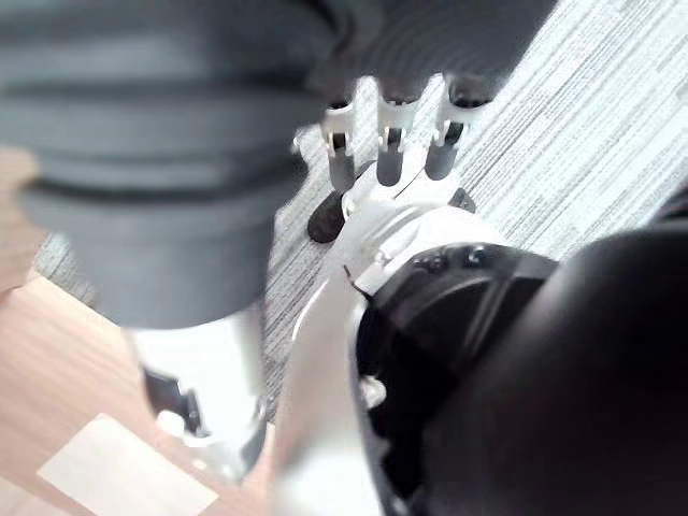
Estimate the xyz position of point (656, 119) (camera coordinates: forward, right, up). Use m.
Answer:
(0.623, 0.611, 0.288)

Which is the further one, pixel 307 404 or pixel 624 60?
pixel 624 60

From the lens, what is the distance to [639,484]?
50mm

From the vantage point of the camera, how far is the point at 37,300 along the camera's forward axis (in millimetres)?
512

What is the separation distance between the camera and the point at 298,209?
21.81 inches

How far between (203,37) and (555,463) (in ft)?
0.289

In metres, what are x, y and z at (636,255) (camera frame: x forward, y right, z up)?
(0.065, 0.059, 0.004)

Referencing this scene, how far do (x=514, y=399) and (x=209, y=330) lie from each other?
6.7 cm

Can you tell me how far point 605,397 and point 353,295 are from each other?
71mm

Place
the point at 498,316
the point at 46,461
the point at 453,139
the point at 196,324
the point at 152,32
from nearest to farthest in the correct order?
the point at 152,32, the point at 196,324, the point at 498,316, the point at 453,139, the point at 46,461

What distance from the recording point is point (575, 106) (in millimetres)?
597

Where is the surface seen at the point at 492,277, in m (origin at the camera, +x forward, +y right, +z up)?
(0.096, 0.047, -0.001)

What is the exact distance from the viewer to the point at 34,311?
1.664ft

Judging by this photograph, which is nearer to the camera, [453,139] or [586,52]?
[453,139]

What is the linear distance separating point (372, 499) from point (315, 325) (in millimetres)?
59

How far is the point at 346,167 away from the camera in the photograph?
7.12 inches

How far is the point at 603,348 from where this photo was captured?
62 mm

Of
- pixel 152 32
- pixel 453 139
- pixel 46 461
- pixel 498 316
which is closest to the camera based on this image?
pixel 152 32

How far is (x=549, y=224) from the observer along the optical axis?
25.36 inches

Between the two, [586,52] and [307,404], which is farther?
[586,52]

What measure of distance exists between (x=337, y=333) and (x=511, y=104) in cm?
61.3

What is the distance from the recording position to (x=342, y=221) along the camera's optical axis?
1.805ft

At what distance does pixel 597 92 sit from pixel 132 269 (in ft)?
2.654
